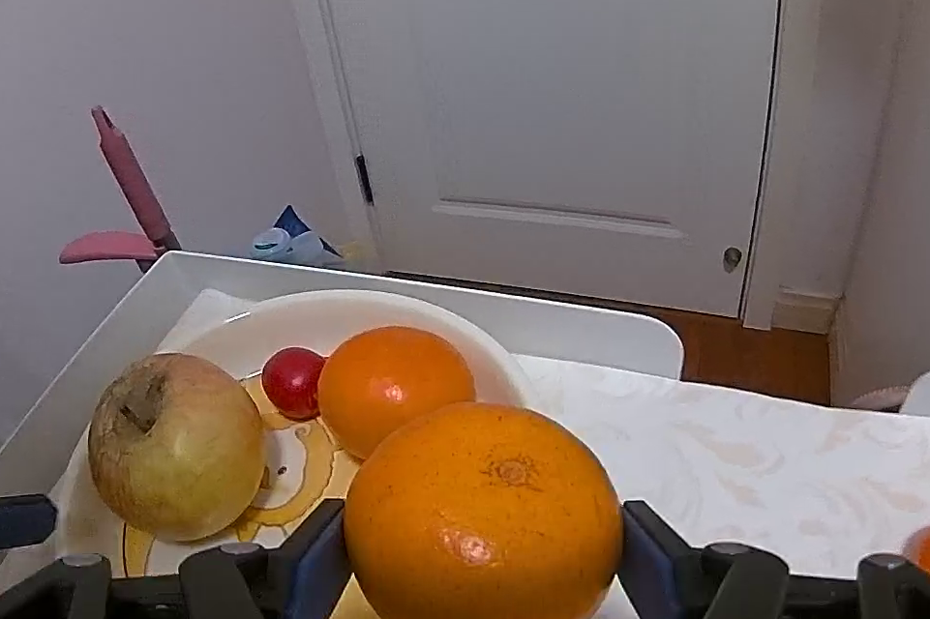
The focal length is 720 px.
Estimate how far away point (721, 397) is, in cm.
30.0
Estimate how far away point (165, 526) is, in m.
0.238
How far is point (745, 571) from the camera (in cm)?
8.9
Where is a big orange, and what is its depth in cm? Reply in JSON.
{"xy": [482, 518], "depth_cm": 11.6}
